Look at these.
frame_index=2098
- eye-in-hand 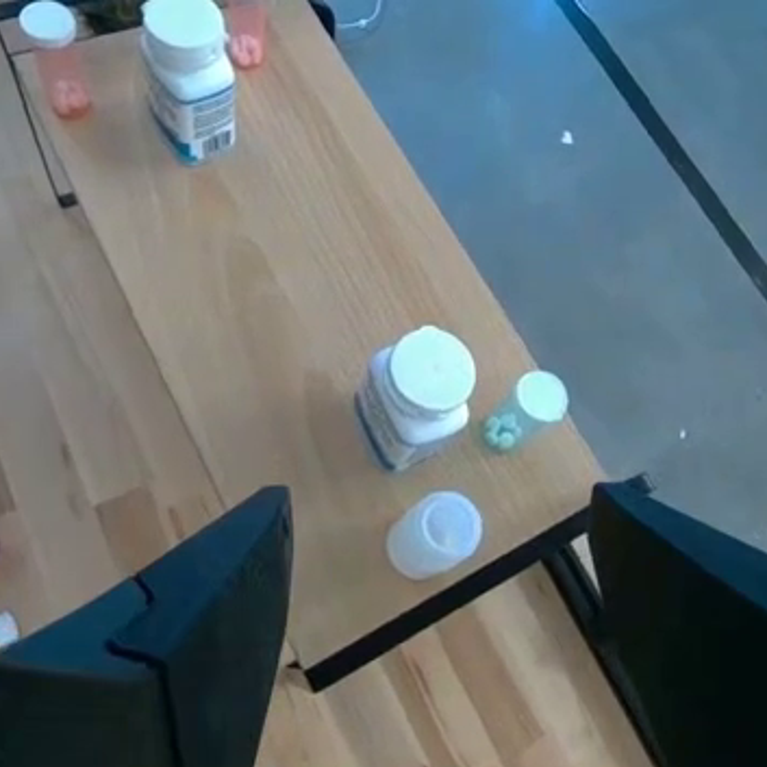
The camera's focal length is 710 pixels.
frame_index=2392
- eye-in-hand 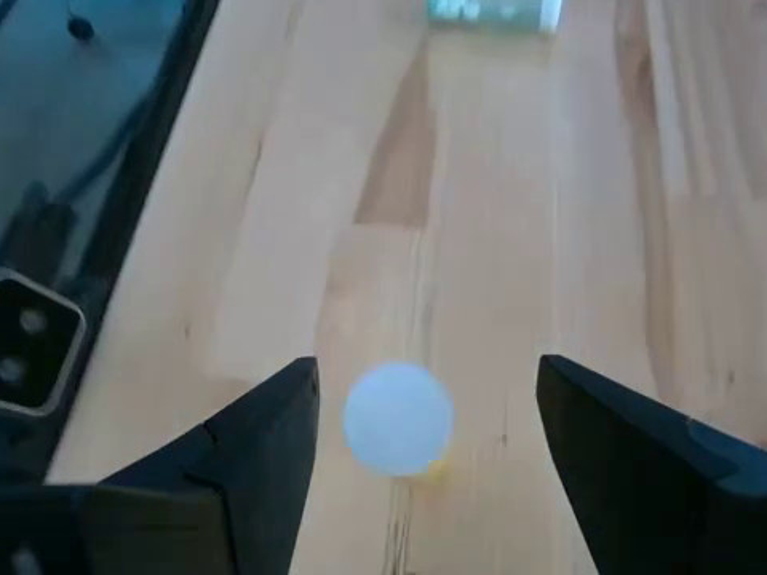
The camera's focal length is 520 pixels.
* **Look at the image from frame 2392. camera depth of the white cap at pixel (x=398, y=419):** 12.5 cm
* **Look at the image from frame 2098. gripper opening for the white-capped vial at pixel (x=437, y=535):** 3.1 cm
